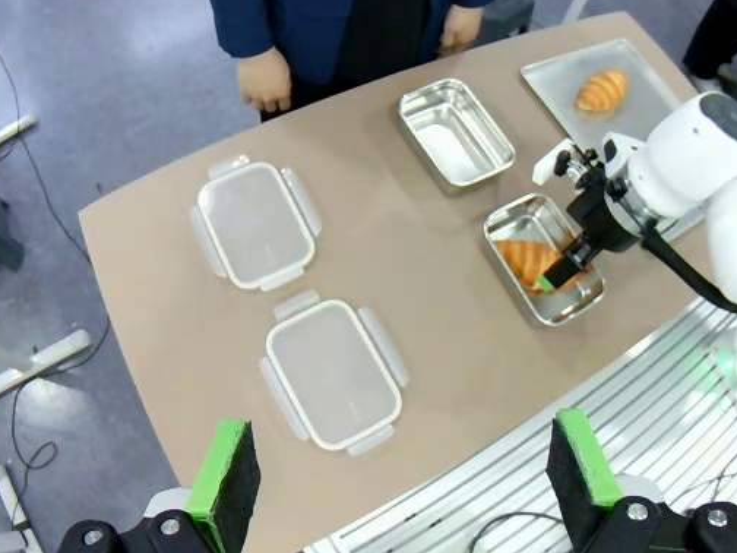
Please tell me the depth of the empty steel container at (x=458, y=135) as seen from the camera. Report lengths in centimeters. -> approximately 84.9 cm
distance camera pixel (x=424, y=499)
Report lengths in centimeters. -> approximately 77.8 cm
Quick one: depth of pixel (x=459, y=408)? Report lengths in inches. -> approximately 27.4 in
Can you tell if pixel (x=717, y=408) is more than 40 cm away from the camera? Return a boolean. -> true
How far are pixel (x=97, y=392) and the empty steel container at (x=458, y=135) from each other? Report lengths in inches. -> approximately 53.9 in
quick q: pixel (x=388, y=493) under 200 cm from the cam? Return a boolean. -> true
